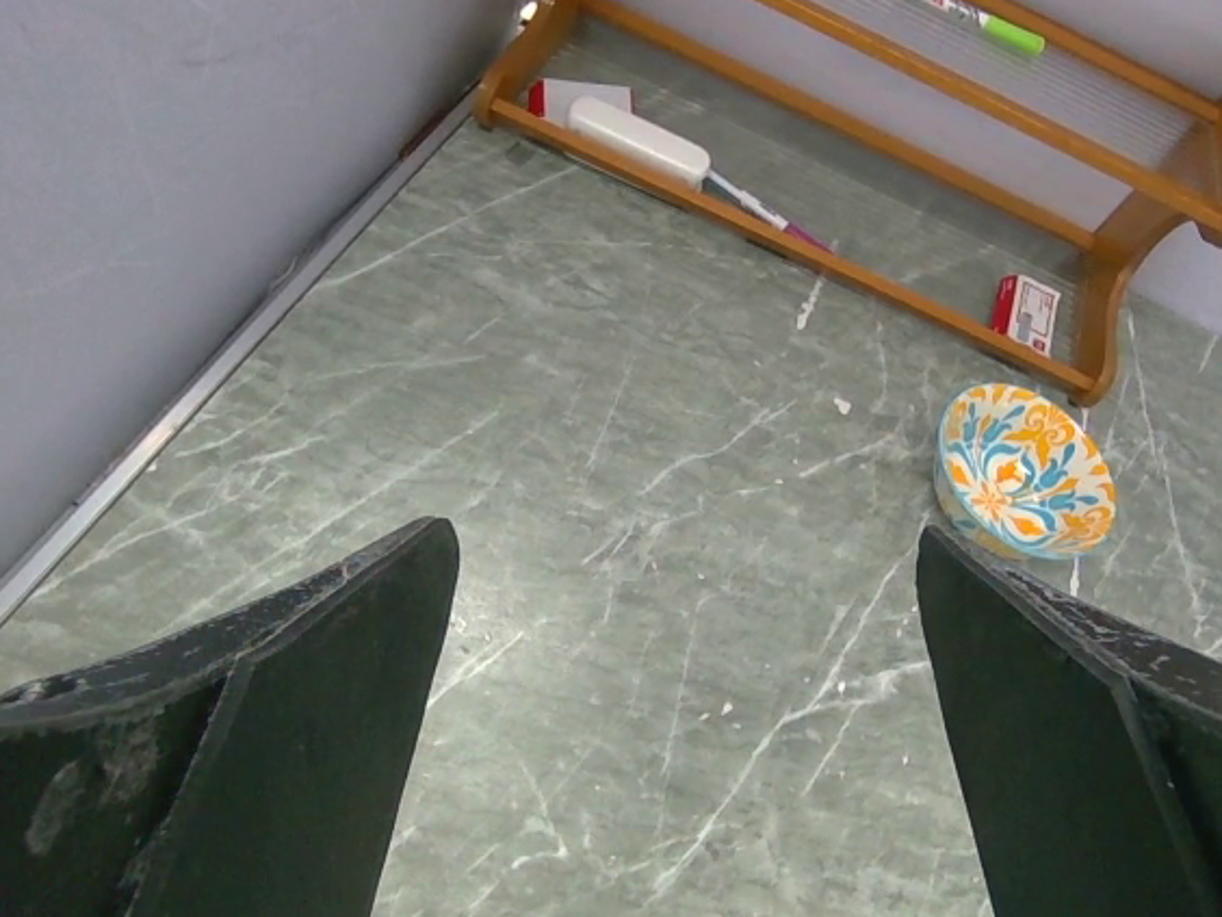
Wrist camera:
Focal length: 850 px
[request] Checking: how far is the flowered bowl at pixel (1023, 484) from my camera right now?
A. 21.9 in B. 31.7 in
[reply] A.
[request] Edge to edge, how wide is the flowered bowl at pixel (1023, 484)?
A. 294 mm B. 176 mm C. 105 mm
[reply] C.
